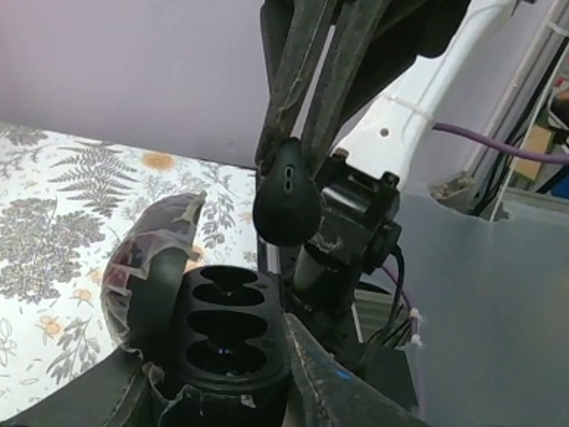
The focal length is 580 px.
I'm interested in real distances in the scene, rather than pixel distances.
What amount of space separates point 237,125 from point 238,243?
0.692ft

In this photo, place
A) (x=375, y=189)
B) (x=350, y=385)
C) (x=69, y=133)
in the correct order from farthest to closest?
(x=69, y=133), (x=375, y=189), (x=350, y=385)

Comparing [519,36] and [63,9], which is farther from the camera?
[519,36]

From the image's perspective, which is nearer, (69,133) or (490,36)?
(490,36)

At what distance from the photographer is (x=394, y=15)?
15.5cm

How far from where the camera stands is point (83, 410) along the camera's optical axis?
0.261ft

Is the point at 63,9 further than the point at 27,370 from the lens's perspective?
Yes

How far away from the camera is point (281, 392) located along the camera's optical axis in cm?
10.2

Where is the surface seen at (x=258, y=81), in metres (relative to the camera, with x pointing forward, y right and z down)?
(0.735, -0.035, -0.164)

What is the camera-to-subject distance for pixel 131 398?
0.283 feet

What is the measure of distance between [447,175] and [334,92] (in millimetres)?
734

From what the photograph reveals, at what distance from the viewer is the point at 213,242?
60.4cm

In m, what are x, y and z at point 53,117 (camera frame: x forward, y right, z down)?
(0.735, -0.301, -0.125)

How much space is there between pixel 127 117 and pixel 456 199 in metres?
0.456

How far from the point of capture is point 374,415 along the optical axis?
0.083 meters

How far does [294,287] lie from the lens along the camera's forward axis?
0.541 m

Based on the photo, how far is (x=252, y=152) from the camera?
791mm

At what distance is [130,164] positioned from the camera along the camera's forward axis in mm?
685

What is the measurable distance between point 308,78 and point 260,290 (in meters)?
0.050

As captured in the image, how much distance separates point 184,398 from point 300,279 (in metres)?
0.443

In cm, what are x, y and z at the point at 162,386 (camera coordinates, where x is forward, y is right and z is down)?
(10.1, -2.2, 3.1)

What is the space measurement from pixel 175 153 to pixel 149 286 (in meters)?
0.700

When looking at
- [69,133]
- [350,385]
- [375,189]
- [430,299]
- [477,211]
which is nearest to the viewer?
[350,385]
